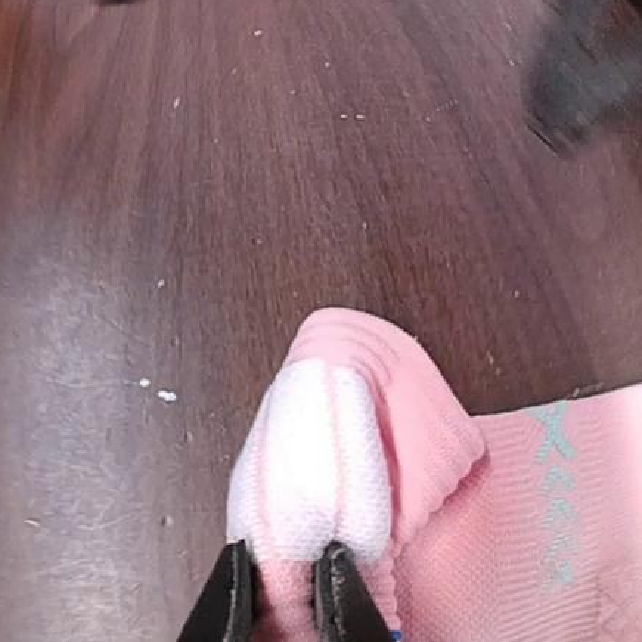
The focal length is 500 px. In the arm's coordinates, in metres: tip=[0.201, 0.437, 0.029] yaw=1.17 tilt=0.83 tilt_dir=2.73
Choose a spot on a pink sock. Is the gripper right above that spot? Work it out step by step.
Pink sock: at (586, 532)
Where the gripper would land: (285, 553)
Offset right in the image ≈ 0.083 m
Offset up in the image ≈ -0.003 m
Image right, in the arm's axes = (cos(yaw), sin(yaw)) = (cos(1.17), sin(1.17)) = (0.390, 0.921)
Image up, in the arm's axes = (-sin(yaw), cos(yaw)) = (-0.921, 0.390)
Move = offset right * image right + offset up * image up = 0.083 * (0.390, 0.921) + (-0.003) * (-0.921, 0.390) = (0.035, 0.075) m
Goal = tip + move = (0.201, 0.437) + (0.035, 0.075) = (0.236, 0.512) m
Distance to move = sqrt(0.035^2 + 0.075^2) = 0.083 m
Lined up (within 0.02 m)? 0.083 >= 0.02, so no
